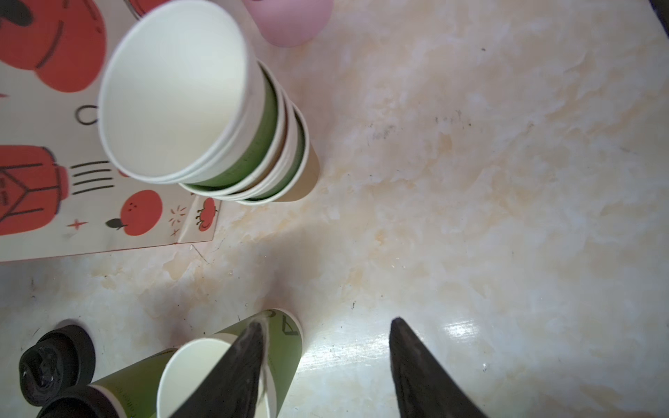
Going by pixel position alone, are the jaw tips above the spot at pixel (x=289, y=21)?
no
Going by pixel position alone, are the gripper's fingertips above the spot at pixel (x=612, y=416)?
yes
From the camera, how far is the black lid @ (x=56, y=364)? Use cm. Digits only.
29.6
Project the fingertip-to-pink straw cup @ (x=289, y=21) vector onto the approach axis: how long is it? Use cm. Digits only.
25.5
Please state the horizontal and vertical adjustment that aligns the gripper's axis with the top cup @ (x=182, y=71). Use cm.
left by 8.7 and up by 8.8
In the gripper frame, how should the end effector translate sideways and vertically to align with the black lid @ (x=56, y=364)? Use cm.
left by 33.6 and down by 22.3
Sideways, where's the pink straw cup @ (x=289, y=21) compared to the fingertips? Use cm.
left by 3.6
